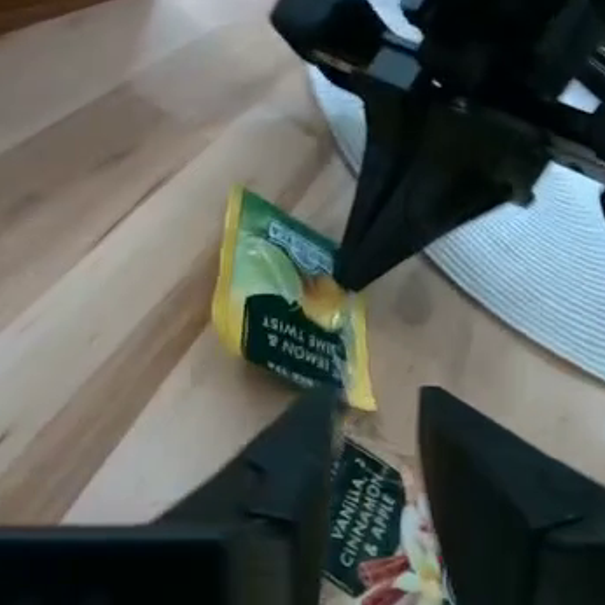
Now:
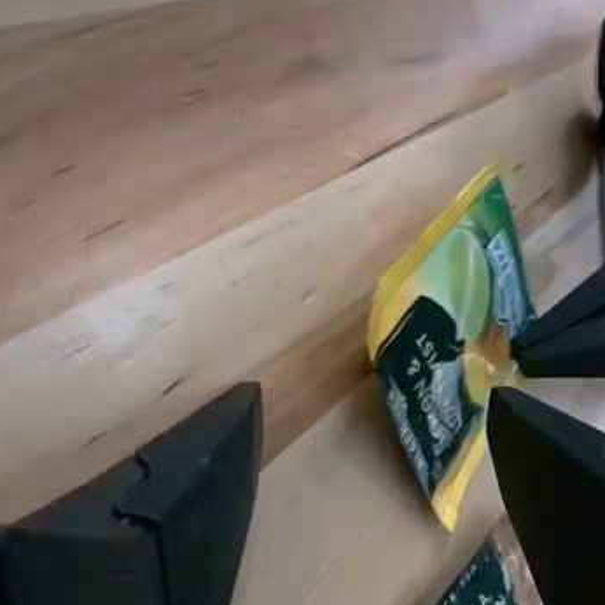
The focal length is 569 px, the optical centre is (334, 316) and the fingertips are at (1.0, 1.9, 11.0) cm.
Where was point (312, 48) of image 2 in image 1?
[21, 192]
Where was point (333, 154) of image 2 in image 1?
[70, 246]
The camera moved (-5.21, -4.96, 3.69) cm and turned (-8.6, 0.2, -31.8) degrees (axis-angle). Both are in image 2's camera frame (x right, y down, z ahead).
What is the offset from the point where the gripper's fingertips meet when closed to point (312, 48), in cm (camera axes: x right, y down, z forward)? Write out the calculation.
In image 1: (21, 192)
Lens distortion: small
Without the rotation = (21, 192) rotated by (8.6, -0.2, 31.8) degrees = (142, -58)
Parallax in x = 142 − 312 = -170 px
Pixels from centre = 142 − 334 = -192 px
Depth = (focal length × move right − pixels from centre × move ahead) ÷ parallax = (569 × (-5.21) − (-192) × 3.69) ÷ (-170) = (-2964.49 − (-708.48)) ÷ (-170) = -2256.01 ÷ (-170) = 13.3 cm
Right of the camera = (x − centre x) × depth ÷ focal length = (312 − 334) × 13.3 ÷ 569 = -0.5 cm
Down from the camera = (y − centre y) × depth ÷ focal length = (48 − 316) × 13.3 ÷ 569 = -6.3 cm
Offset = (right, down, depth) − fingertips = (-0.5, -6.3, 13.3) − (1.0, 1.9, 11.0) = (-1.5, -8.2, 2.3) cm
Between the fingers? no
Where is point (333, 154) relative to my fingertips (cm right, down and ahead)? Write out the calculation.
In image 1: (70, 246)
Lens distortion: small
Without the rotation = (70, 246) rotated by (8.6, -0.2, 31.8) degrees = (159, 23)
Parallax in x = 159 − 333 = -174 px
Pixels from centre = 159 − 334 = -175 px
Depth = (focal length × move right − pixels from centre × move ahead) ÷ parallax = (569 × (-5.21) − (-175) × 3.69) ÷ (-174) = (-2964.49 − (-645.75)) ÷ (-174) = -2318.74 ÷ (-174) = 13.3 cm
Right of the camera = (x − centre x) × depth ÷ focal length = (333 − 334) × 13.3 ÷ 569 = 0.0 cm
Down from the camera = (y − centre y) × depth ÷ focal length = (154 − 316) × 13.3 ÷ 569 = -3.8 cm
Offset = (right, down, depth) − fingertips = (0.0, -3.8, 13.3) − (1.0, 1.9, 11.0) = (-1.0, -5.7, 2.3) cm
Between the fingers? no
